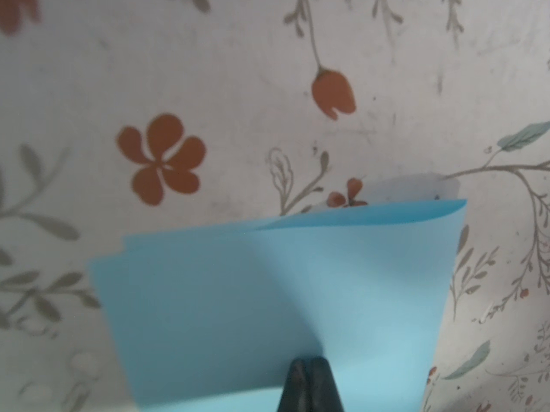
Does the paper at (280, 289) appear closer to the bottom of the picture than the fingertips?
No.
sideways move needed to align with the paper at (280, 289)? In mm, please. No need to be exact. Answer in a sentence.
The arm's lateral step to align the jaws with the paper at (280, 289) is 8 millimeters to the left.
